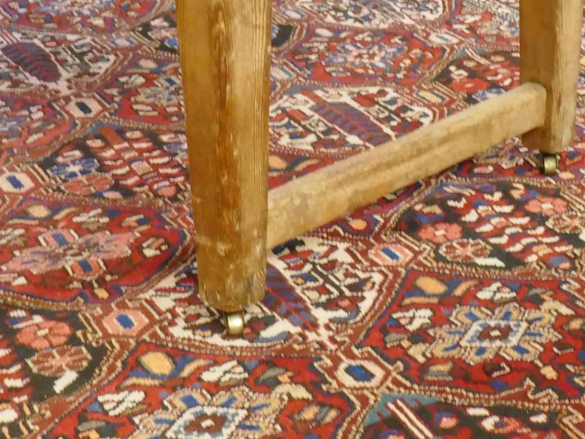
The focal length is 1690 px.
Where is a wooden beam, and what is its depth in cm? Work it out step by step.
Position in the image: (400, 163)
Edges: (268, 223), (545, 96)
Span in the image = √((545 - 268)² + (223 - 96)²) = 305 px
Physical span ≈ 52.3 cm
Depth = focal length × physical span / span in the image = 1690 × 52.3 / 305 = 289.8 cm
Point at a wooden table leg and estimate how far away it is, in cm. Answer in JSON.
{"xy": [223, 21], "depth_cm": 262.4}
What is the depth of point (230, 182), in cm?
268.3
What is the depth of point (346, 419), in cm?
258.6
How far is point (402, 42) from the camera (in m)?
3.464
